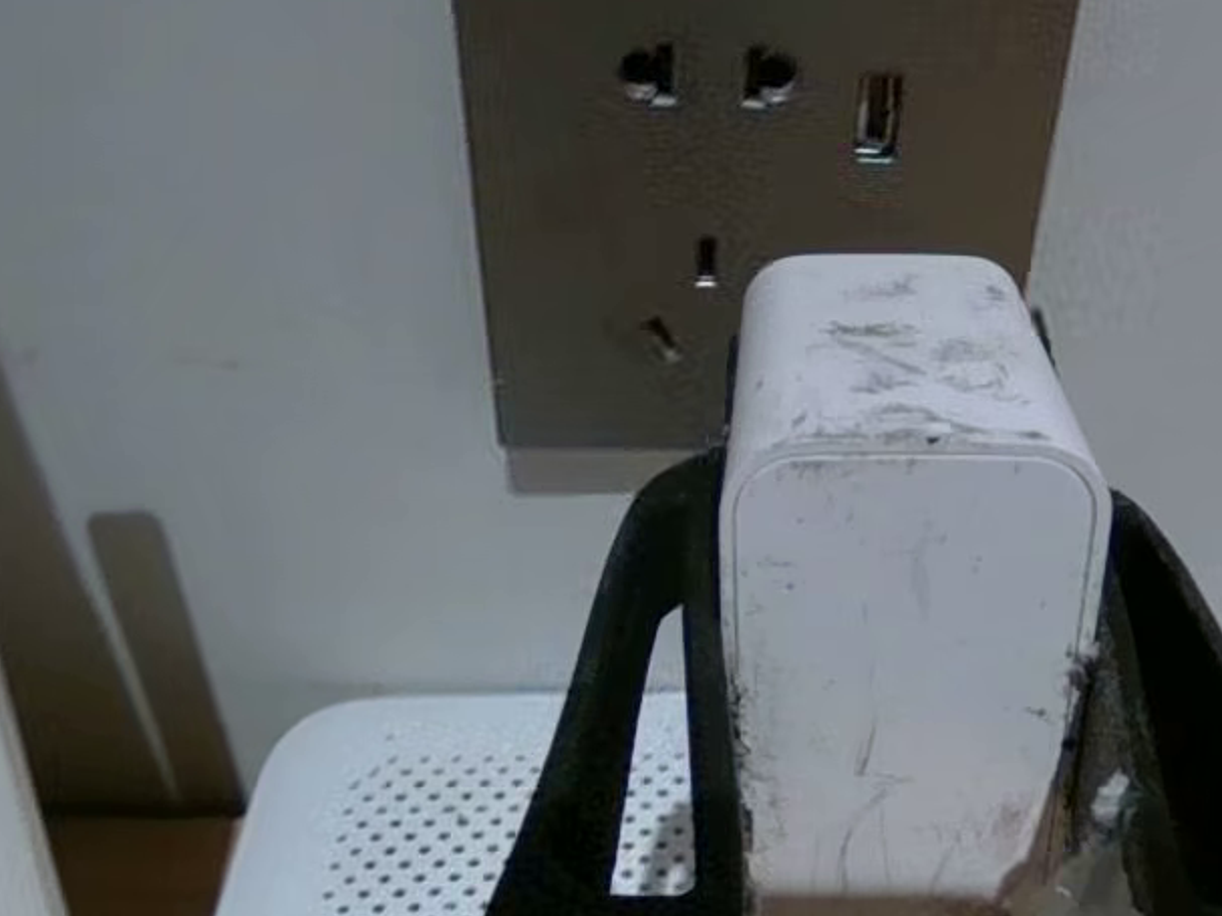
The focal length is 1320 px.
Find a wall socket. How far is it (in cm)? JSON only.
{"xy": [733, 5], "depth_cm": 20.0}
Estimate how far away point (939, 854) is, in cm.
11.4
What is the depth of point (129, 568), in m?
0.284
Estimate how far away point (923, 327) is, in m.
0.116
